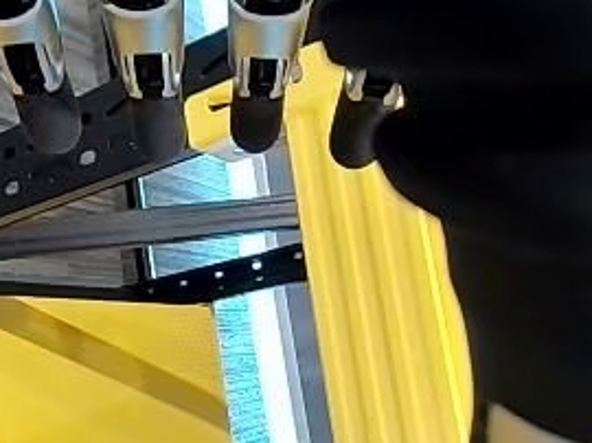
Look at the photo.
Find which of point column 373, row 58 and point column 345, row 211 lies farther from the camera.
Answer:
point column 345, row 211
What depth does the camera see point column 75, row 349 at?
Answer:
21.5in
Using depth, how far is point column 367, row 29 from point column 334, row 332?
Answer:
7.3in
